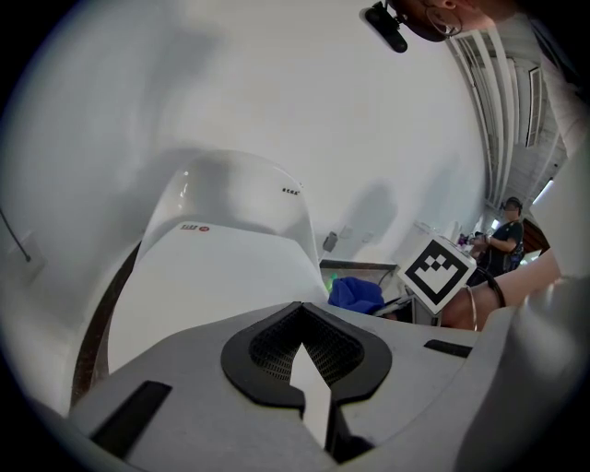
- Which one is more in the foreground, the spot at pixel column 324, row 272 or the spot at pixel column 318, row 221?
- the spot at pixel column 318, row 221
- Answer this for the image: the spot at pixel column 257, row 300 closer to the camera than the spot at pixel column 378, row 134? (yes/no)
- yes
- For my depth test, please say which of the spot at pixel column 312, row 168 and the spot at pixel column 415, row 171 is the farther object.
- the spot at pixel column 415, row 171
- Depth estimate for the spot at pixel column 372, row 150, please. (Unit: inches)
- about 27.4 inches
